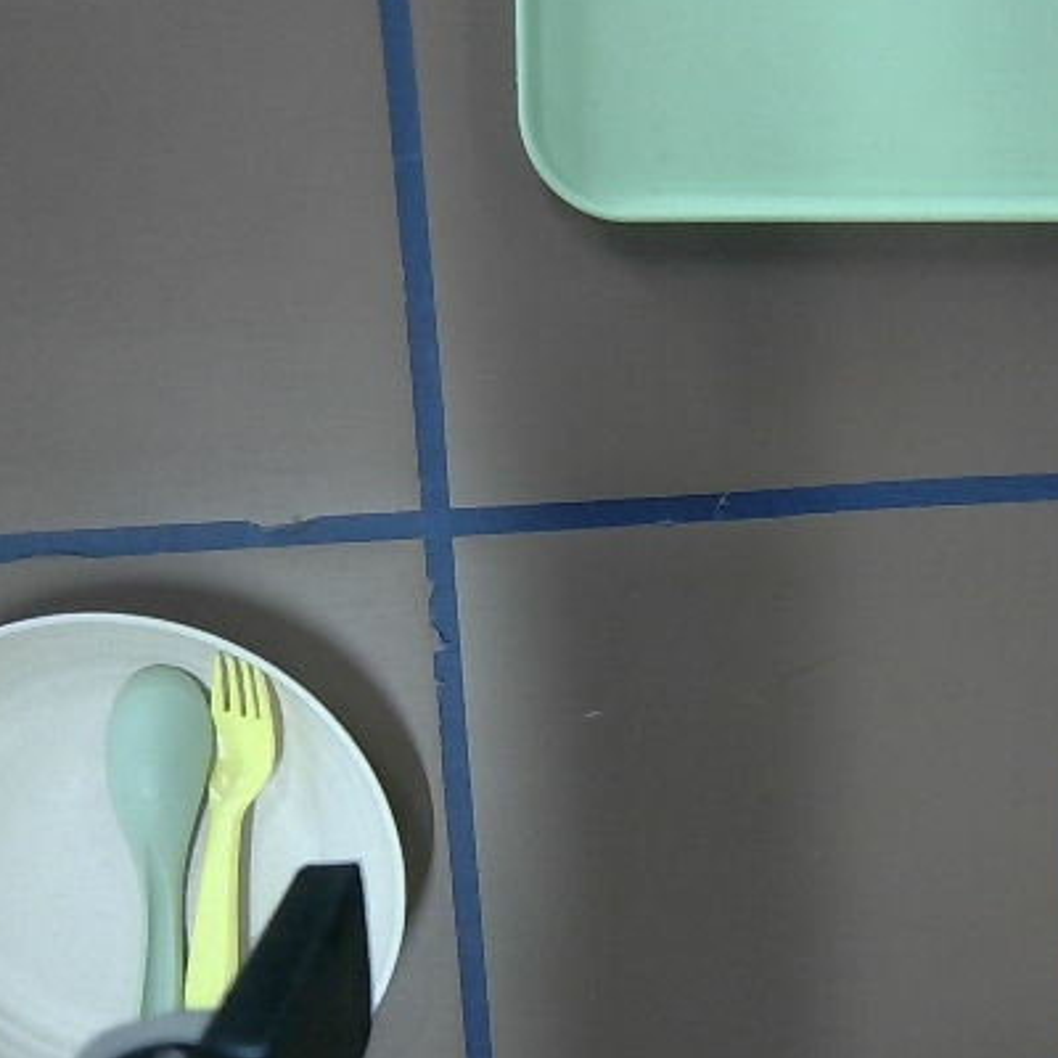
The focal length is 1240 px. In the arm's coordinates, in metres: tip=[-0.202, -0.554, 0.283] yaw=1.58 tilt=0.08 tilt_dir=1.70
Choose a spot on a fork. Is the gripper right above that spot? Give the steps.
Fork: at (244, 723)
Spot straight below the gripper: (633, 548)
Error right in the image ≈ -0.137 m
Error up in the image ≈ -0.056 m
Image right, in the arm's axes = (cos(yaw), sin(yaw)) = (cos(1.58), sin(1.58)) = (-0.009, 1.000)
Image up, in the arm's axes = (-sin(yaw), cos(yaw)) = (-1.000, -0.009)
Move = error right × image right + error up × image up = -0.137 × (-0.009, 1.000) + (-0.056) × (-1.000, -0.009) = (0.057, -0.136) m
Target = tip + move = (-0.202, -0.554) + (0.057, -0.136) = (-0.145, -0.690) m
Length of the move = √(0.057² + (-0.136)²) = 0.147 m
Lined up (within 0.02 m)? 0.147 ≥ 0.02, so no
